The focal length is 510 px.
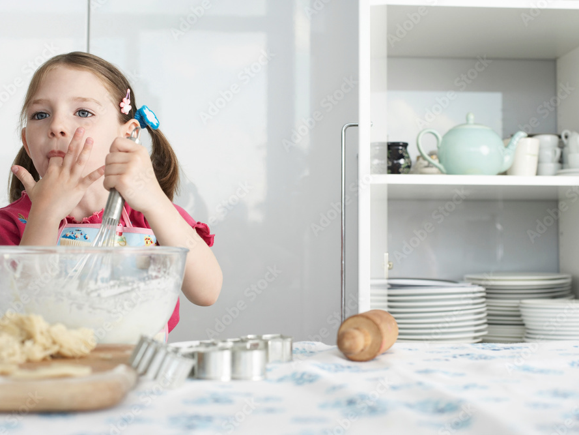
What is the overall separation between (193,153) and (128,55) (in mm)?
382

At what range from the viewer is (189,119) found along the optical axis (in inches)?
64.9

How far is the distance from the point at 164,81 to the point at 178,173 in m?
0.52

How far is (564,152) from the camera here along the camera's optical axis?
132cm

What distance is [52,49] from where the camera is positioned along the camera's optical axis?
1.67 m

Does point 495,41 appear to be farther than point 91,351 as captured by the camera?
Yes

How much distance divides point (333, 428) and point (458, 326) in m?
0.99

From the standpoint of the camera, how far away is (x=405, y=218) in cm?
153

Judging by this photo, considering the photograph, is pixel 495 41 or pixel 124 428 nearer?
pixel 124 428

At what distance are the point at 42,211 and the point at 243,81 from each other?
1.01 m

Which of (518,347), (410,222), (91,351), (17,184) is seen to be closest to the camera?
(91,351)

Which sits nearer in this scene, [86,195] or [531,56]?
[86,195]

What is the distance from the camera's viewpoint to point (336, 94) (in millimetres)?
1676

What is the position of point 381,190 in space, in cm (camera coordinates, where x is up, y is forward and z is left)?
(6, 122, -22)

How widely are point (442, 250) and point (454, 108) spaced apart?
1.41ft

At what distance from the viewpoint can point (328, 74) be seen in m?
1.68

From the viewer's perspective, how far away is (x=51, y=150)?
875 millimetres

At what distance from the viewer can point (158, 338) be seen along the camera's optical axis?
52 centimetres

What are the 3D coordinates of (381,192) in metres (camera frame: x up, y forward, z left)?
(0.06, 1.23, -0.22)

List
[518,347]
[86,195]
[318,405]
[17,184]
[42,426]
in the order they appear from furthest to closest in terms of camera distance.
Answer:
1. [17,184]
2. [86,195]
3. [518,347]
4. [318,405]
5. [42,426]

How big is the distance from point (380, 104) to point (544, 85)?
2.10ft

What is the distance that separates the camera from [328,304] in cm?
165

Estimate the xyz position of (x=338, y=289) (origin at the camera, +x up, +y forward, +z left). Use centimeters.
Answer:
(-23, 164, -16)
